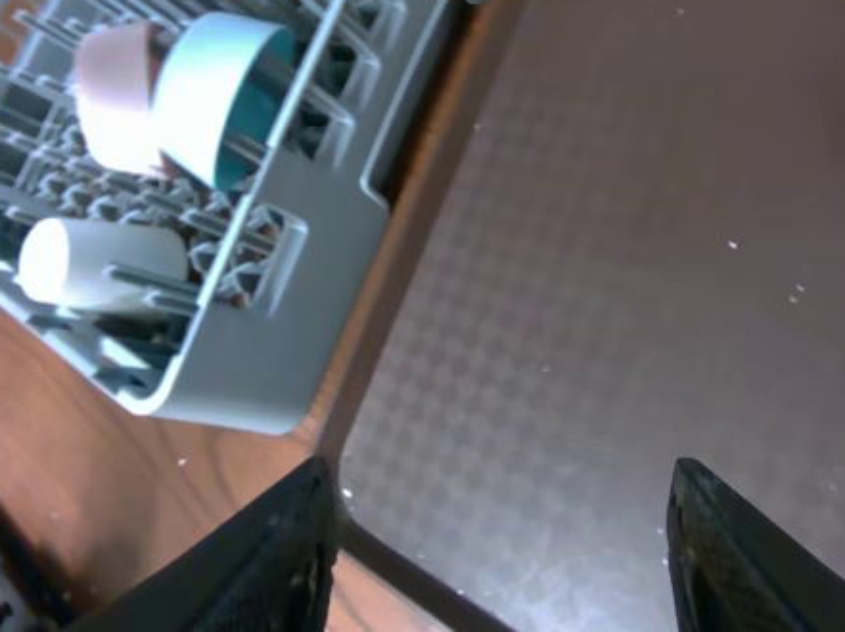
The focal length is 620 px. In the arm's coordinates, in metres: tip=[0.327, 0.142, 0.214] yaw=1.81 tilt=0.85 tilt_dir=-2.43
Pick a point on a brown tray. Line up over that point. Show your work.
Brown tray: pixel (702, 280)
Going straight down, the gripper lands at: (720, 492)
Error right in the picture ≈ 0.002 m
Error up in the picture ≈ 0.099 m
Picture right, in the arm's axes = (cos(yaw), sin(yaw)) = (cos(1.81), sin(1.81)) = (-0.237, 0.972)
Picture up, in the arm's axes = (-sin(yaw), cos(yaw)) = (-0.972, -0.237)
Move = error right × picture right + error up × picture up = 0.002 × (-0.237, 0.972) + 0.099 × (-0.972, -0.237) = (-0.097, -0.022) m
Target = tip + move = (0.327, 0.142) + (-0.097, -0.022) = (0.230, 0.120) m
Length of the move = √((-0.097)² + (-0.022)²) = 0.099 m
Already lined up (within 0.02 m)? 0.099 ≥ 0.02, so no
